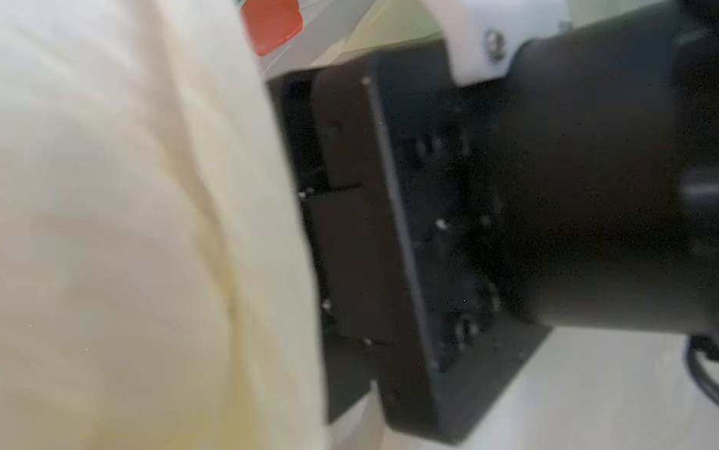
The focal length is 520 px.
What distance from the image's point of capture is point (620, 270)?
93 mm

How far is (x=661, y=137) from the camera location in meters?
0.085

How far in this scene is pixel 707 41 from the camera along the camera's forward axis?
0.084 metres

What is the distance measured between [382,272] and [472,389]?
0.028m

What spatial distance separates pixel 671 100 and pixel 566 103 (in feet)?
0.047

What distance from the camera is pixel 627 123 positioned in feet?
0.289

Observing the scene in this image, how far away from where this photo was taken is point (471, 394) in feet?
0.325

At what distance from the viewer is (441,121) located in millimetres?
97

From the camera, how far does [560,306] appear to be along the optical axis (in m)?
0.103

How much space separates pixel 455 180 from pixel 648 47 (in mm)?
35

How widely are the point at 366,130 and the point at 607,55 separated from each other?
1.67 inches

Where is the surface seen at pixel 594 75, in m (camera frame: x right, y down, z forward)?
(0.038, -0.023, 0.093)

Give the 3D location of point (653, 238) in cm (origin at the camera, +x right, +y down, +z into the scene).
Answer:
(4.4, 0.2, 8.8)

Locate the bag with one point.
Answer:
(122, 248)

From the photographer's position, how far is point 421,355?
9.0 centimetres
